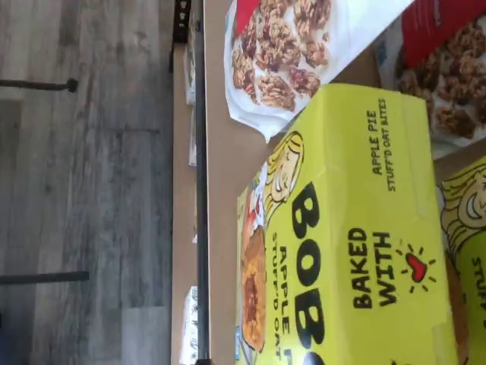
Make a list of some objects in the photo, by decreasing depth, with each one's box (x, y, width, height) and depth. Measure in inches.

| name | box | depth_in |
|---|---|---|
| white red granola bag | [375, 0, 111, 151] | 12.7 |
| white red granola bag | [224, 0, 188, 141] | 10.9 |
| yellow snack box | [439, 157, 47, 208] | 10.0 |
| yellow snack box | [235, 84, 222, 281] | 6.5 |

